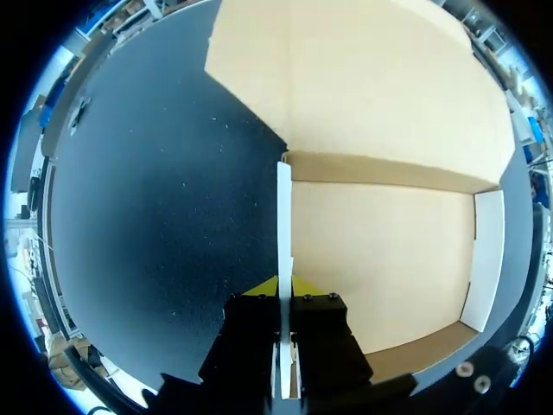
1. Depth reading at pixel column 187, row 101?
12.1 centimeters.
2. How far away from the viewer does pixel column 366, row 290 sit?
10.4 centimeters.
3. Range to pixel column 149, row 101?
12.4 centimeters.
